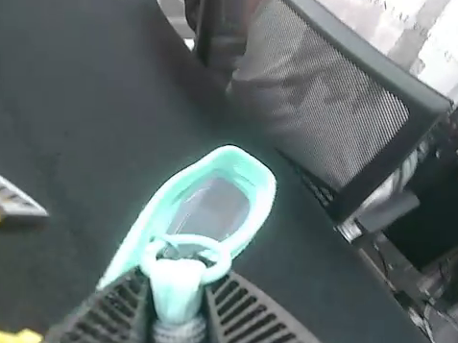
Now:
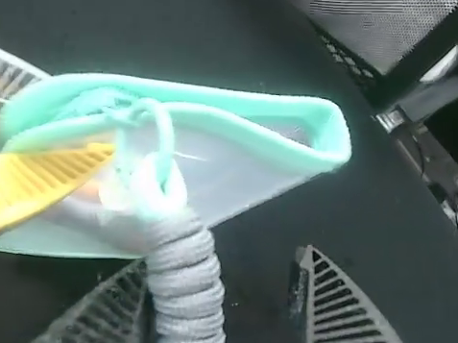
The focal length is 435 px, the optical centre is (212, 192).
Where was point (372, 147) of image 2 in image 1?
[334, 256]
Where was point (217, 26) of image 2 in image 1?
[188, 150]
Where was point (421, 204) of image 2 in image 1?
[386, 309]
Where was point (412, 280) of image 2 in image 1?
out of view
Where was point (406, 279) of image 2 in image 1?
out of view
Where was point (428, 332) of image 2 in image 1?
out of view
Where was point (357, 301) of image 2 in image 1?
on the gripper
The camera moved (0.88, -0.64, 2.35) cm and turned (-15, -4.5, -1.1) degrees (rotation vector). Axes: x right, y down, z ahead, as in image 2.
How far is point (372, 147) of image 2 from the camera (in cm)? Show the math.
In image 1: (334, 256)
Lens distortion: small
Without the rotation = (334, 256) rotated by (15, 4.5, 1.1) degrees = (371, 144)
Disparity in y = 144 - 147 = -3 px, too small to triangulate
Estimated depth ~ 47.6 cm
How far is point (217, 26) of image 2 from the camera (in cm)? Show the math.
In image 1: (188, 150)
Lens distortion: small
Without the rotation = (188, 150) rotated by (15, 4.5, 1.1) degrees = (224, 29)
Disparity in x = 224 - 217 = 7 px, too small to triangulate
Estimated depth ~ 47.1 cm
